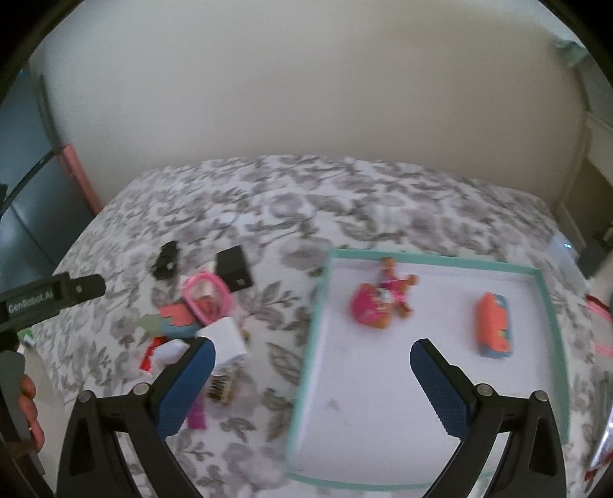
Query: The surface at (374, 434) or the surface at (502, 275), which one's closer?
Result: surface at (374, 434)
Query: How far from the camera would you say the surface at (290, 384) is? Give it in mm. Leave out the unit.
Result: 204
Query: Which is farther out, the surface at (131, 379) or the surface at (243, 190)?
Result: surface at (243, 190)
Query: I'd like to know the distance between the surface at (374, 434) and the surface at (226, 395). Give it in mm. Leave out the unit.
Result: 139
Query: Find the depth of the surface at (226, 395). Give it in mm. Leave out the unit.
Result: 190
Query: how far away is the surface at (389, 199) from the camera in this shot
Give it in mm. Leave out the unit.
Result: 353
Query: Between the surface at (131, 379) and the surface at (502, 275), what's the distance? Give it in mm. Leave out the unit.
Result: 490
